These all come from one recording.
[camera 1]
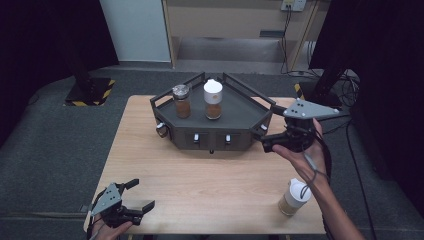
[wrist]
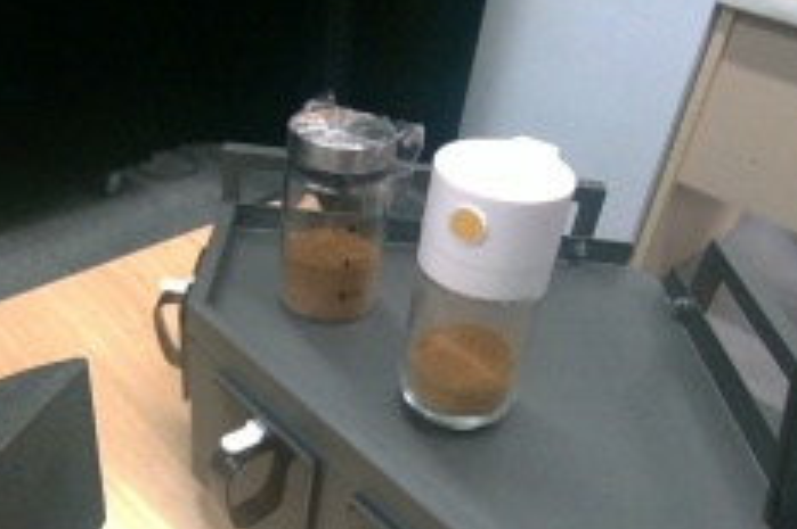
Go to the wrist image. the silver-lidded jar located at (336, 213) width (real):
5.8 cm
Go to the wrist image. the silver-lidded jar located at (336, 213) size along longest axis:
12.1 cm
